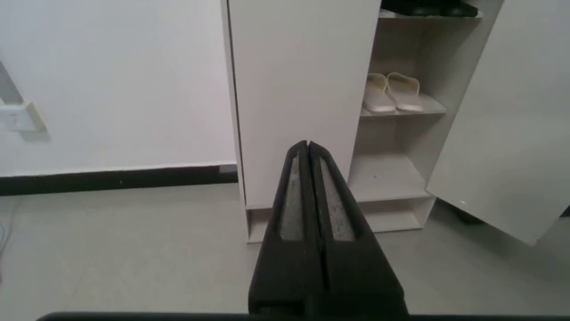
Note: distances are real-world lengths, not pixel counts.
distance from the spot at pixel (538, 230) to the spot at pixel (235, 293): 66.1 cm
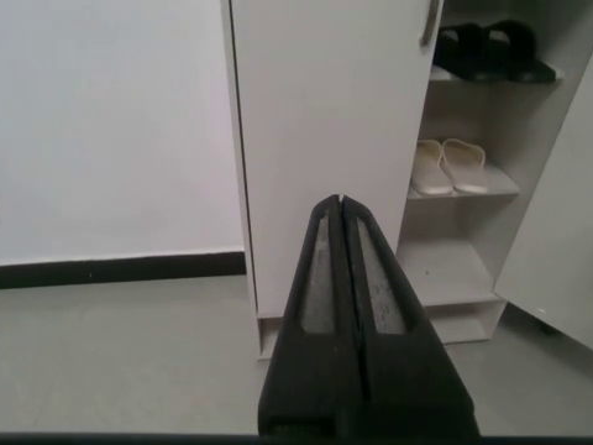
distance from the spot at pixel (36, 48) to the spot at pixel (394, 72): 58.8 cm
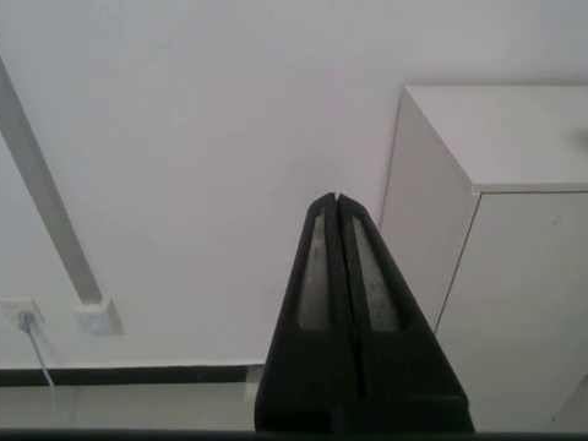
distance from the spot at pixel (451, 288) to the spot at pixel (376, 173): 27.9 cm
